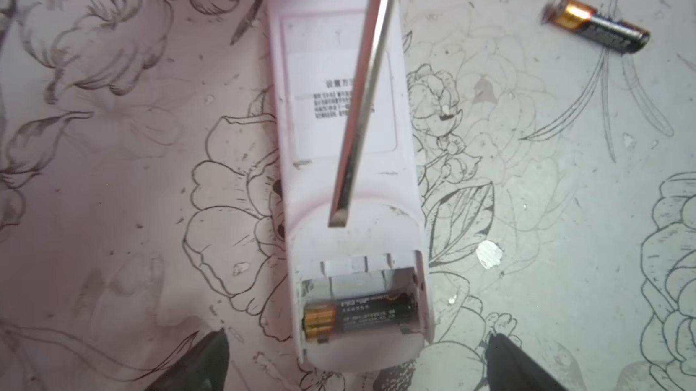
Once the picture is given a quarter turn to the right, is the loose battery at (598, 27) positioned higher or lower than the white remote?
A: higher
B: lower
B
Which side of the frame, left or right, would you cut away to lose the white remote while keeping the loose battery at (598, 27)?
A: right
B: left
B
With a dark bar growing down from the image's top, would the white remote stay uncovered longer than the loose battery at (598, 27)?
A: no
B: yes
B
